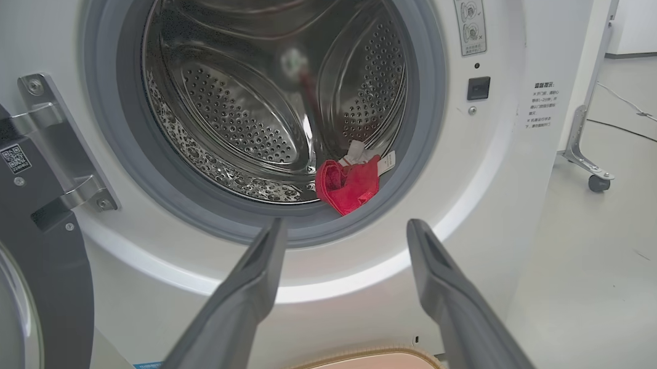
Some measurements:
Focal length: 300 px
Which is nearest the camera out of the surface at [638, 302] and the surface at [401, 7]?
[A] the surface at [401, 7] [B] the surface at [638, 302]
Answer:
[A]
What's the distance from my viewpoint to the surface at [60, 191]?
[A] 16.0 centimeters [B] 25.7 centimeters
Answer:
[B]
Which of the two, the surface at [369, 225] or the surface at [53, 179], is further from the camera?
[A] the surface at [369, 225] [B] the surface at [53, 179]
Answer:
[A]
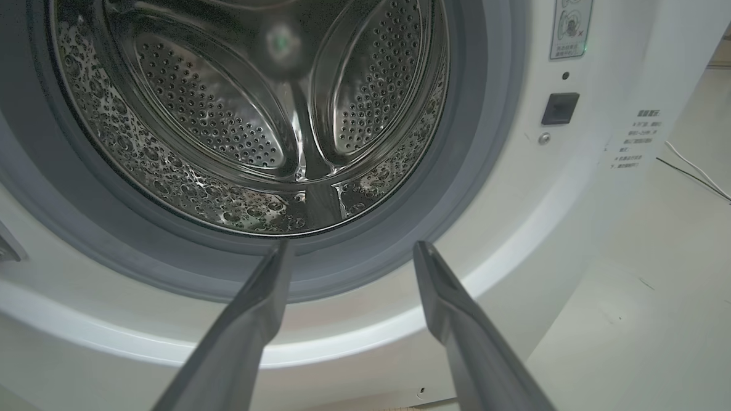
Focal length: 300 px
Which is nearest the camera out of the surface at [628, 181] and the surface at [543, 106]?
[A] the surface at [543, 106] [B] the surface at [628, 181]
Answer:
[A]
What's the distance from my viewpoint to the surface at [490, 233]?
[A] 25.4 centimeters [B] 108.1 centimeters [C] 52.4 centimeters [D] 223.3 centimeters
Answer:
[A]
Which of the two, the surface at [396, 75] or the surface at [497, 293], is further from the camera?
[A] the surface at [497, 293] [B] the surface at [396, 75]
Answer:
[B]
